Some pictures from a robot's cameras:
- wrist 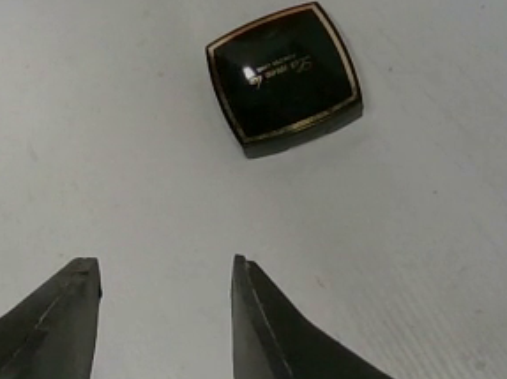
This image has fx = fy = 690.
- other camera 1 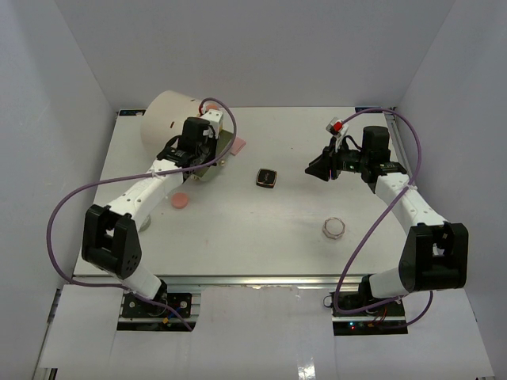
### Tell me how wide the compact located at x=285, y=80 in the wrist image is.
6.7 cm

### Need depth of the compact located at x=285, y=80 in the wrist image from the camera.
33.6 cm

